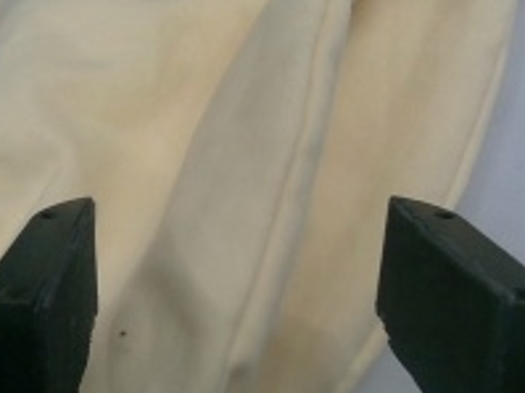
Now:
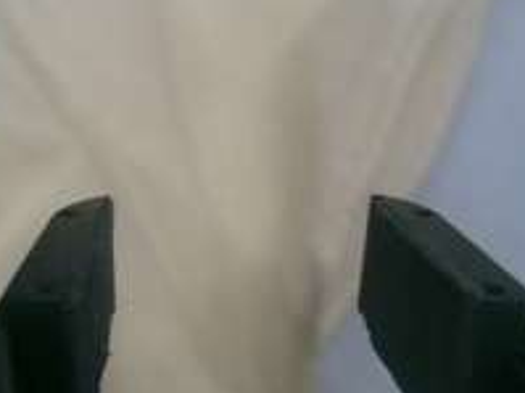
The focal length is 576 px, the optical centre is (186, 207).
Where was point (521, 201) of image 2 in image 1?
out of view
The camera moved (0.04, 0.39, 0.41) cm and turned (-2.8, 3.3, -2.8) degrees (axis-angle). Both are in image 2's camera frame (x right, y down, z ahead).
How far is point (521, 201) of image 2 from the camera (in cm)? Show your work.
In image 1: out of view, so can't triangulate
Depth by eye ~ 16.5 cm
